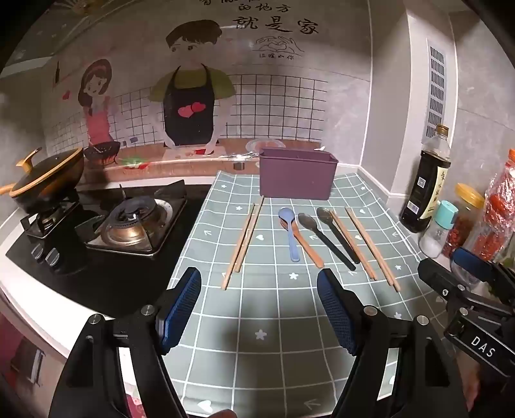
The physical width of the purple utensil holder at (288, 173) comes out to 17.8cm.
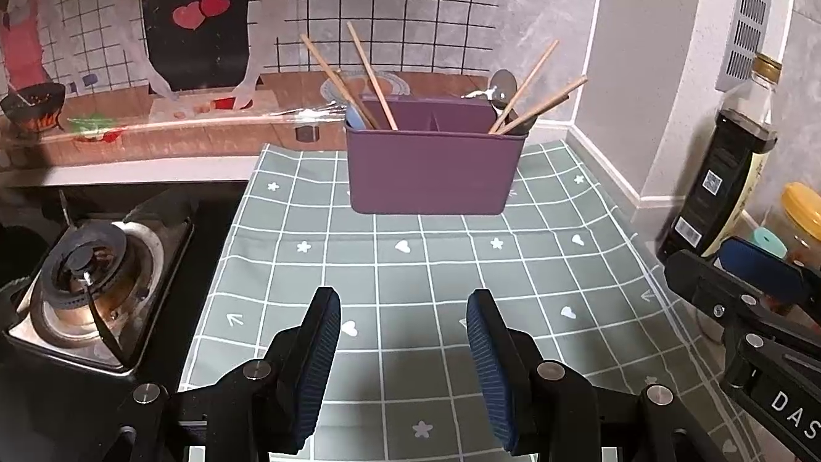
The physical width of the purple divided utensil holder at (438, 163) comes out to 17.9cm.
